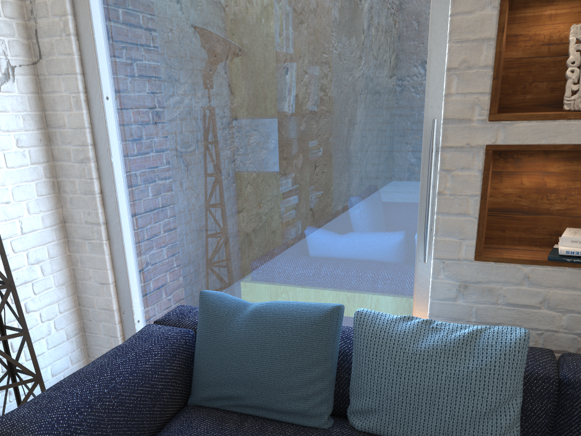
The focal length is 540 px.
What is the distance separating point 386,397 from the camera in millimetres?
1571

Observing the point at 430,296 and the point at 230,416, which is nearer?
the point at 230,416

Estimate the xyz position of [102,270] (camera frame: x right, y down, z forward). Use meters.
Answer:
(-0.93, 0.26, 2.67)

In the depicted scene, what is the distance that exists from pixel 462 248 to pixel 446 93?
49cm

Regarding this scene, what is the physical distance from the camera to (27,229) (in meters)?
2.49

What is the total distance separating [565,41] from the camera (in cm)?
178

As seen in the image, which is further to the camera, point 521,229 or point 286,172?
point 286,172

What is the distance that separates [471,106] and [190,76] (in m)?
1.19

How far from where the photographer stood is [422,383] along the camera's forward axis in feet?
5.01

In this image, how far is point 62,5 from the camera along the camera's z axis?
244cm

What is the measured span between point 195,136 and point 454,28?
116 cm

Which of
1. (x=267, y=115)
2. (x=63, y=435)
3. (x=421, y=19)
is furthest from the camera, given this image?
(x=267, y=115)

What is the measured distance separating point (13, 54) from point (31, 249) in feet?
2.75

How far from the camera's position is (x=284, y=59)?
223 cm

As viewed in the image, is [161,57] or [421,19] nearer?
[421,19]

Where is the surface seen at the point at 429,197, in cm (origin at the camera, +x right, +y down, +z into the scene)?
(50, -7, 198)

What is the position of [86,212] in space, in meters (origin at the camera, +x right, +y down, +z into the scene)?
(-0.98, -0.02, 2.63)

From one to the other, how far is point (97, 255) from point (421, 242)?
5.12 ft

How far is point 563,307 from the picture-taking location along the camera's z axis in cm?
174

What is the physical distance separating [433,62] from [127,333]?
1.91 metres

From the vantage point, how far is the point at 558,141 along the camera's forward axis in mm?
1674

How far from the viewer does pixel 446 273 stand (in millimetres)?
1862

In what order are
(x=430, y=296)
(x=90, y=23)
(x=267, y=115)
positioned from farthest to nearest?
1. (x=90, y=23)
2. (x=267, y=115)
3. (x=430, y=296)
